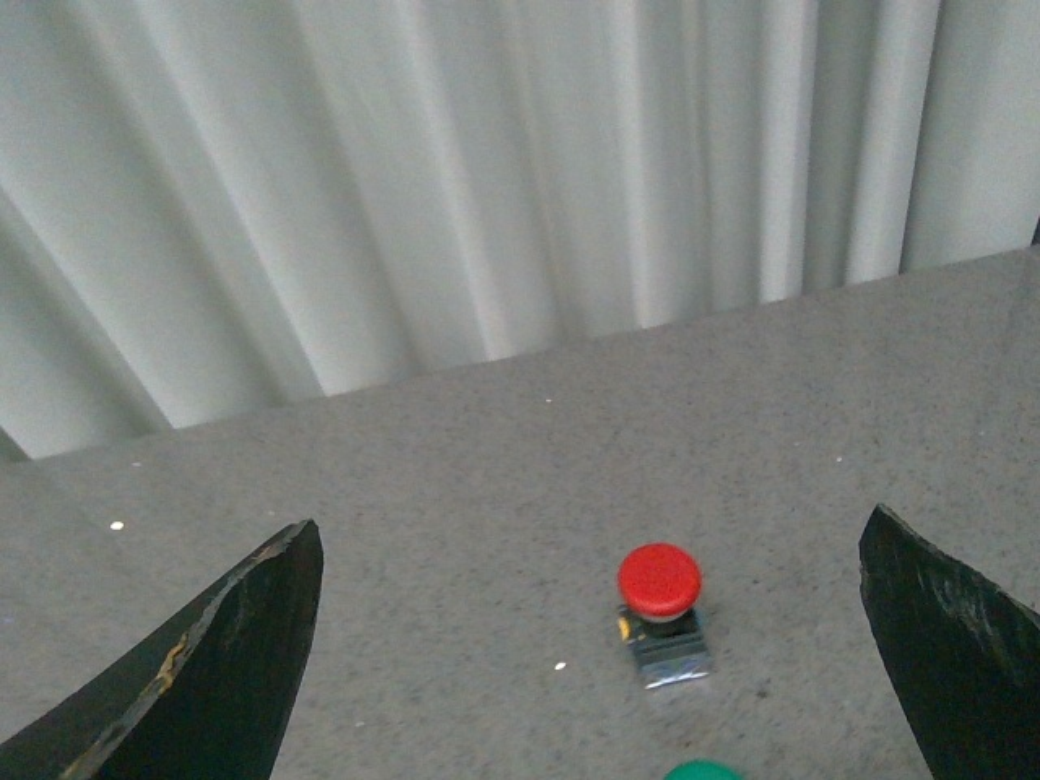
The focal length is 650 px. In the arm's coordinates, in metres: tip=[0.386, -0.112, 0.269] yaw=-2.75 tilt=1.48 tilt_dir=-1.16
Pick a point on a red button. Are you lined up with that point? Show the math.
Red button: at (660, 610)
Spot straight below the gripper: below the image
Offset right in the image ≈ 0.023 m
Offset up in the image ≈ 0.107 m
Image right, in the arm's axes = (cos(yaw), sin(yaw)) = (cos(-2.75), sin(-2.75)) = (-0.924, -0.382)
Image up, in the arm's axes = (-sin(yaw), cos(yaw)) = (0.382, -0.924)
Move = offset right · image right + offset up · image up = 0.023 · (-0.924, -0.382) + 0.107 · (0.382, -0.924) = (0.020, -0.108) m
Target = tip + move = (0.386, -0.112) + (0.020, -0.108) = (0.406, -0.220) m
Distance to move = √(0.020² + (-0.108)²) = 0.110 m
Lined up (within 0.02 m)? 0.110 ≥ 0.02, so no
